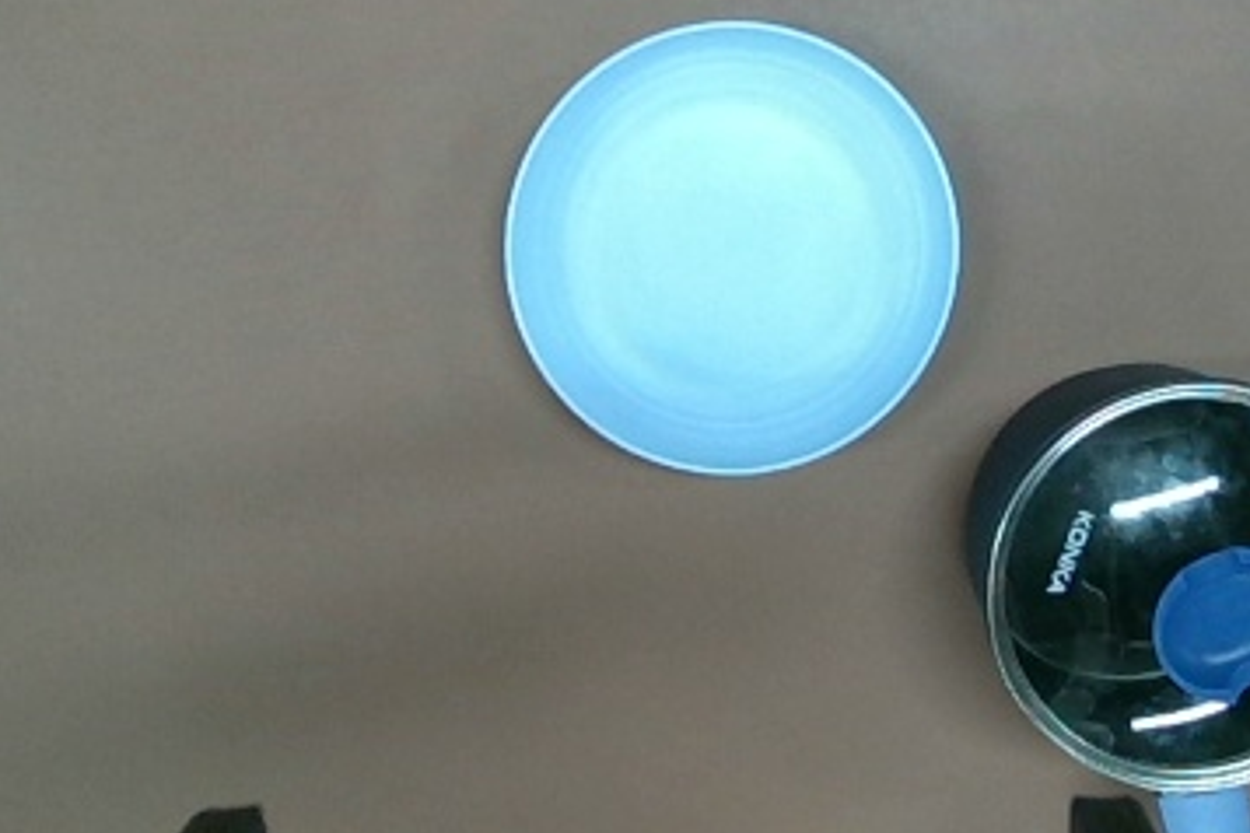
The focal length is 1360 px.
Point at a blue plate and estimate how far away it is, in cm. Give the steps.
Position in the image: (733, 243)
Endpoints: (571, 410), (893, 88)
Size in pixels = sqrt((893 - 571)^2 + (410 - 88)^2) = 455 px
Real size ≈ 20.3 cm
Depth = focal length * real size / size in pixels = 1360 * 20.3 / 455 = 60.7 cm
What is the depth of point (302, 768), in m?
0.642
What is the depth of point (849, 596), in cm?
63.9
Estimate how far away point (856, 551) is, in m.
0.636
